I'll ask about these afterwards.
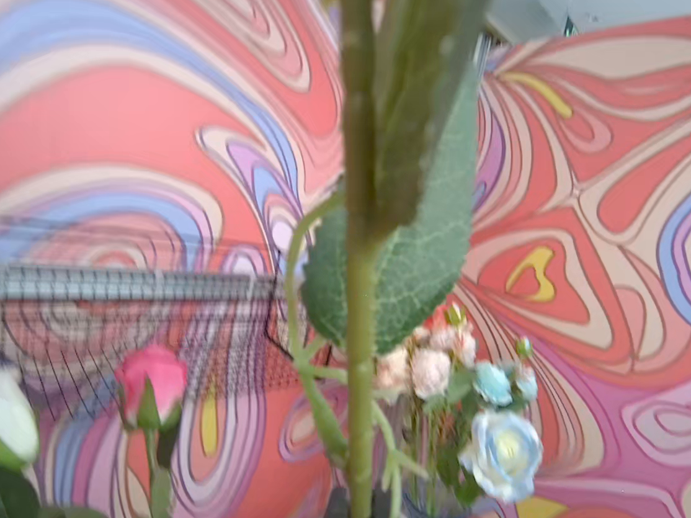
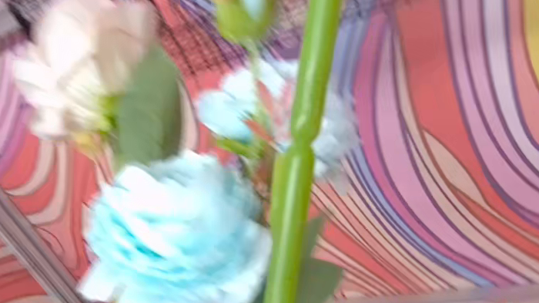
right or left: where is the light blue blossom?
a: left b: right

a

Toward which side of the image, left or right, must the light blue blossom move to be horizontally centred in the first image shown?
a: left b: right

a

